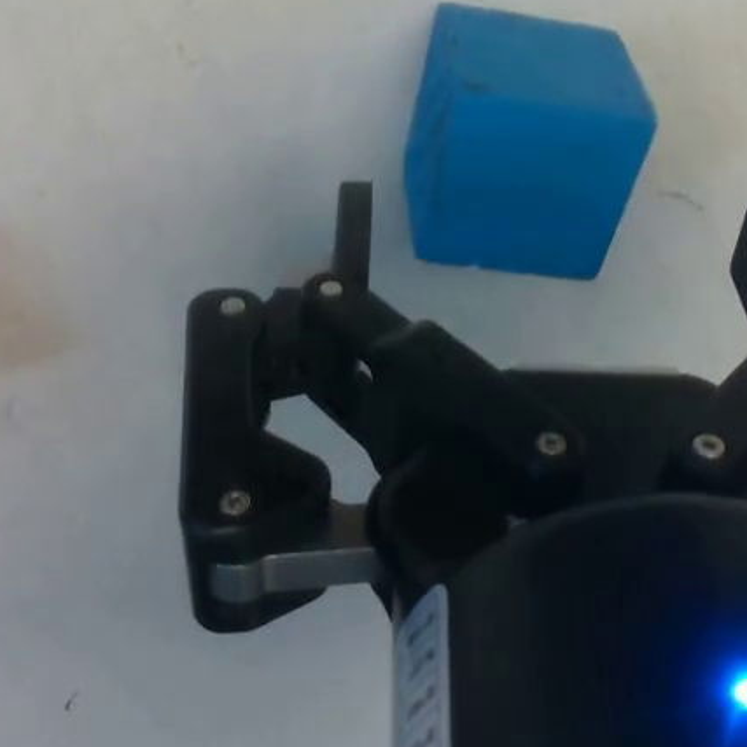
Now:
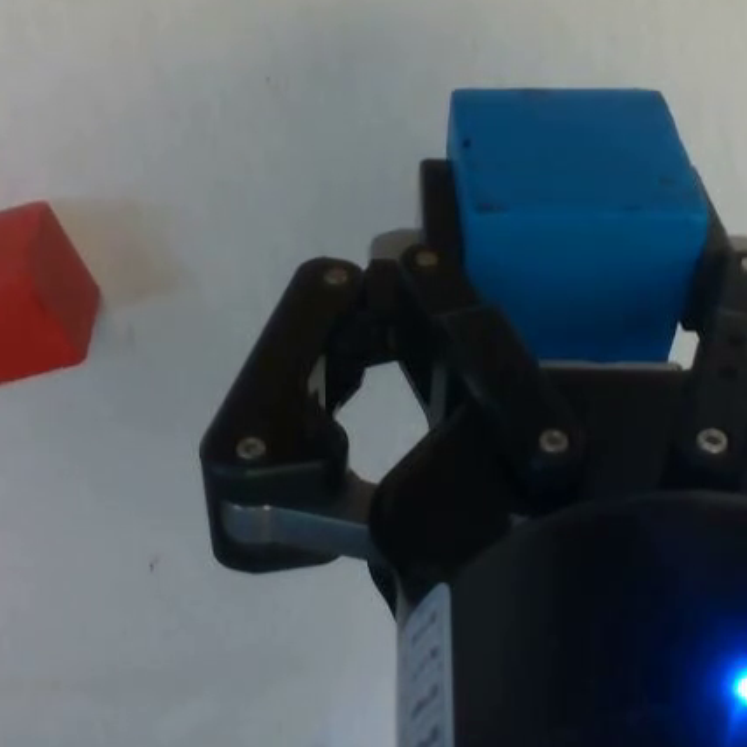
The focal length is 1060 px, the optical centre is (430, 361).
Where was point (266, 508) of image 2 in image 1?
moved
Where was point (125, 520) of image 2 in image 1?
[22, 647]
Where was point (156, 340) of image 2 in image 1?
[45, 419]
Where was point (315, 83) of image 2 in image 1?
[247, 60]
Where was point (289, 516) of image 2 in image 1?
moved
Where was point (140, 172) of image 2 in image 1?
[3, 189]
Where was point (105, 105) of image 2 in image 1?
out of view
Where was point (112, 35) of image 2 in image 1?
out of view
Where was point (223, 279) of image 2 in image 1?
[131, 337]
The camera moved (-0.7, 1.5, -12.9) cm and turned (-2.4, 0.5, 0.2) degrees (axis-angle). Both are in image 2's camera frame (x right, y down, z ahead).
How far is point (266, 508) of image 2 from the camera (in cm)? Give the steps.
In image 1: it moved, so can't triangulate
Depth ≈ 15.0 cm
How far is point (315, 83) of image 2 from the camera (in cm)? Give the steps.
In image 1: (247, 60)
Lens distortion: small
Corrected for the turn = (247, 60) rotated by (2.4, -0.5, -0.2) degrees = (234, 12)
Shift in x = 234 - 315 = -81 px
Pixels from centre = 234 - 430 = -196 px
Depth = (focal length × move right - pixels from centre × move ahead) / shift = (1060 × (-0.7) - (-196) × (-12.9)) / (-81) = (-742 - 2528.4) / (-81) = -3270.4 / (-81) = 40.4 cm
